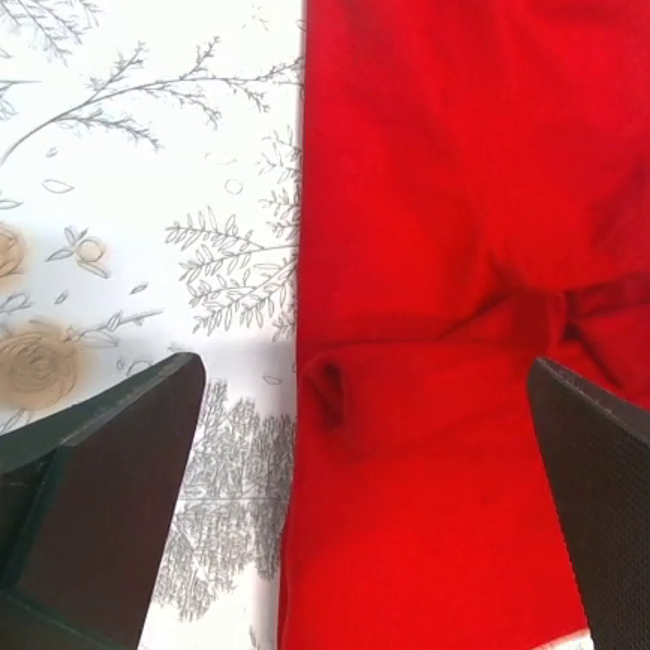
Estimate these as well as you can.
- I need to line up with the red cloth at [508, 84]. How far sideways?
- 63 mm right
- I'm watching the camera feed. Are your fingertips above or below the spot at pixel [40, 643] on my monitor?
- above
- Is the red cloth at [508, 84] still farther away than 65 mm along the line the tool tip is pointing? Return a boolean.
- true
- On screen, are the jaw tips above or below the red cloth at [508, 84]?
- below
